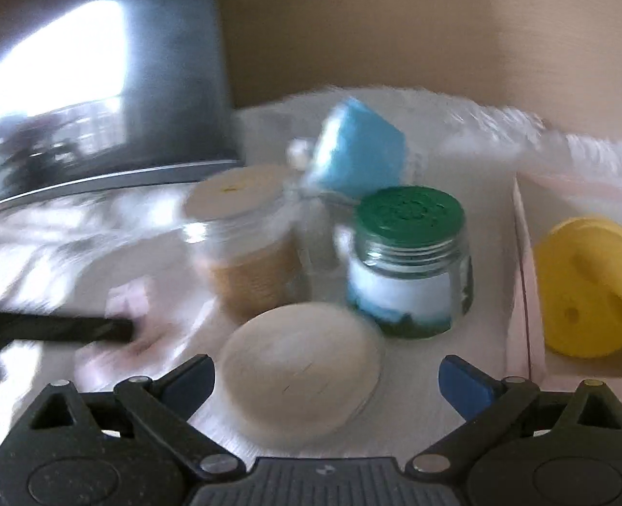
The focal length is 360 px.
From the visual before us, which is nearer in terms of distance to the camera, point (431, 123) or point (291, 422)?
point (291, 422)

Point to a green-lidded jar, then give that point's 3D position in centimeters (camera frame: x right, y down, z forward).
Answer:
(410, 261), at (5.3, 0.4, 18.4)

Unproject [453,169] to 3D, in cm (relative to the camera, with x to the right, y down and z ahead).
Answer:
(12.5, -7.5, 29.5)

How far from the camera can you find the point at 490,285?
24.7 centimetres

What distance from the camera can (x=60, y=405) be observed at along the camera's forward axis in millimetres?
65

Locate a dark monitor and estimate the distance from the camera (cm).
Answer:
[79,106], 30.0 cm

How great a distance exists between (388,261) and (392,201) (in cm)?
4.5

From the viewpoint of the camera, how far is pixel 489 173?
288mm

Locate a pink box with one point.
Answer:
[521, 285]

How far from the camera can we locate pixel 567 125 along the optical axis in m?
0.276

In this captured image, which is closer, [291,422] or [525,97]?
[291,422]

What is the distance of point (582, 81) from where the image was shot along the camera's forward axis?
0.798ft

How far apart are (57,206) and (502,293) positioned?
1.801ft

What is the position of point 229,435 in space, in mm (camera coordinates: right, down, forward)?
(-50, 108, 191)

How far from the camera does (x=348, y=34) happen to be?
308 mm

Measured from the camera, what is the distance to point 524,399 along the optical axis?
0.070 meters

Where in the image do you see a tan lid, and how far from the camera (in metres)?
(233,191), 0.222 metres

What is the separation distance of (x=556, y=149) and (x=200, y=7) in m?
0.333

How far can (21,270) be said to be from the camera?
1.060ft

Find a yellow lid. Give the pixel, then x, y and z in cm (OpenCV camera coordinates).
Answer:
[596, 285], at (19.7, 2.0, 18.9)

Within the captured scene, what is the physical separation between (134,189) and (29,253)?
0.539ft

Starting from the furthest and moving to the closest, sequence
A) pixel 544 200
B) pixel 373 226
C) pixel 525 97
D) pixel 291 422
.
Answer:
pixel 525 97 > pixel 544 200 > pixel 373 226 > pixel 291 422
